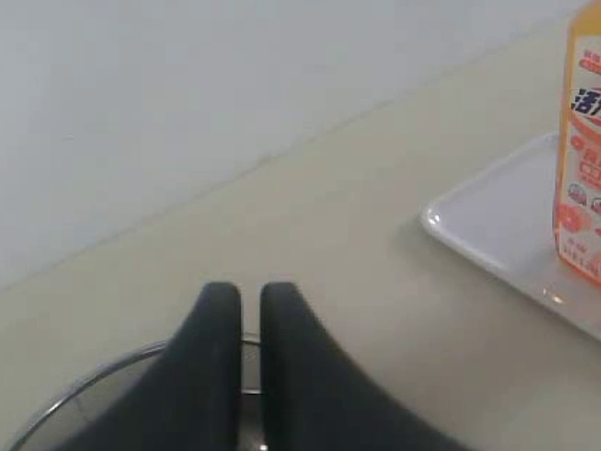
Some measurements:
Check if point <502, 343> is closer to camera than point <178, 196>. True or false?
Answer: true
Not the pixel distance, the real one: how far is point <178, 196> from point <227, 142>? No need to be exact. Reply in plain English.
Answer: Roughly 7 cm in a straight line.
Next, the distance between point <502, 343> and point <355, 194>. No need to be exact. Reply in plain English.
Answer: 21 cm
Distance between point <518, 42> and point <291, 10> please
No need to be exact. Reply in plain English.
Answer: About 33 cm, straight-line.
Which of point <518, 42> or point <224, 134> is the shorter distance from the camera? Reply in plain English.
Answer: Looks like point <224, 134>.
